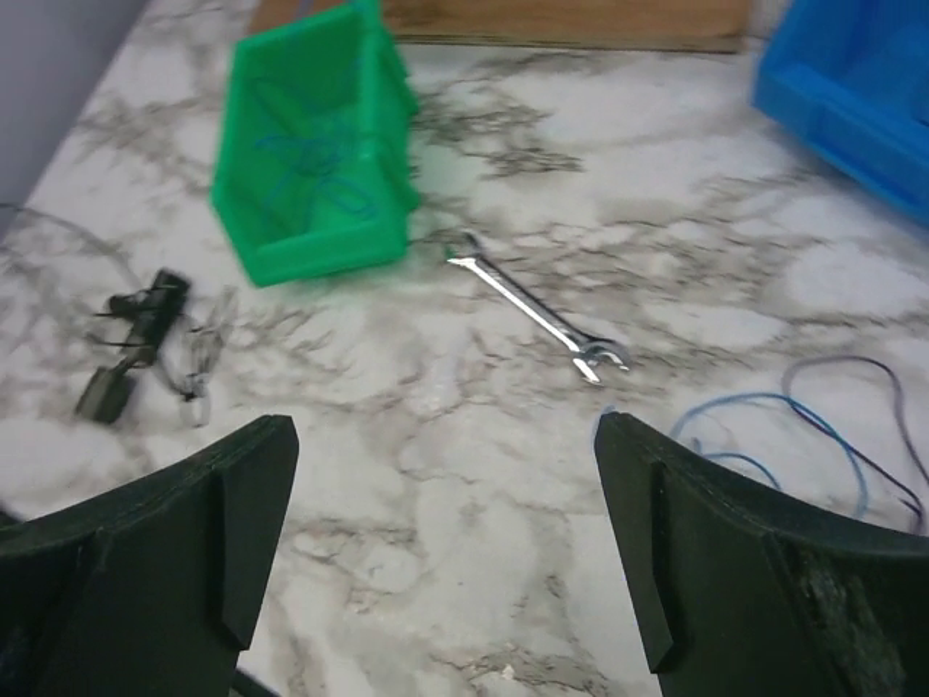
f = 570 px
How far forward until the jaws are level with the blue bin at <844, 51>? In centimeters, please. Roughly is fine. Roughly 26 centimeters
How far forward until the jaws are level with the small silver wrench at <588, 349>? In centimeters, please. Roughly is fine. Roughly 14 centimeters
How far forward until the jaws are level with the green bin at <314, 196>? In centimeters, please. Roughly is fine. Roughly 30 centimeters
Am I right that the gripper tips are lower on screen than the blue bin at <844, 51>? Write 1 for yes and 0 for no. 1
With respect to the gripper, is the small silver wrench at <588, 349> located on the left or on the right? Right
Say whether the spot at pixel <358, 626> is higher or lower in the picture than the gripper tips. Lower
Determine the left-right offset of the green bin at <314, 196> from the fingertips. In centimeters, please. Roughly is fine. Left by 11 centimeters
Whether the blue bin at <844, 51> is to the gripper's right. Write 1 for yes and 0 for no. 1
